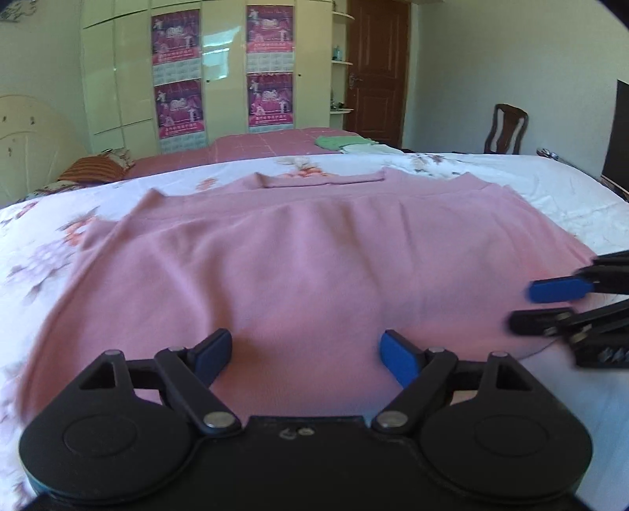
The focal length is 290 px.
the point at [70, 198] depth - 31.7 centimetres
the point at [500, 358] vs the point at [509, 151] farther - The point at [509, 151]
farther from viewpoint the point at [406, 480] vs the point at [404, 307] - The point at [404, 307]
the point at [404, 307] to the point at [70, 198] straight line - 45.0 centimetres
